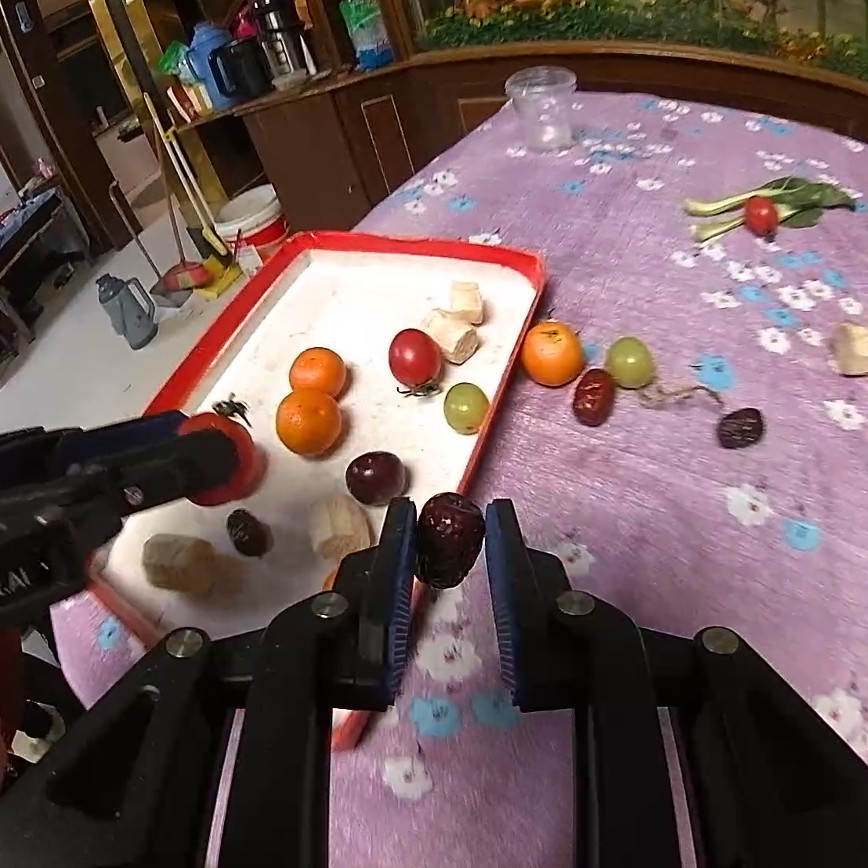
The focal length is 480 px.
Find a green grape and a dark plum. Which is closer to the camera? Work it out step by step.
Green grape: at (464, 406), depth ≈ 24.3 cm
Dark plum: at (376, 477), depth ≈ 22.0 cm
Compare the depths: 22.0 < 24.3
Closer: dark plum
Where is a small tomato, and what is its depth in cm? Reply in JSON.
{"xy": [761, 215], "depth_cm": 30.6}
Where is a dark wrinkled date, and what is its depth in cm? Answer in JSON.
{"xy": [449, 540], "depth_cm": 11.6}
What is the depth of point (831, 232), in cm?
30.2
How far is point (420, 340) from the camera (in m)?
0.264
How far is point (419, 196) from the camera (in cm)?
43.8
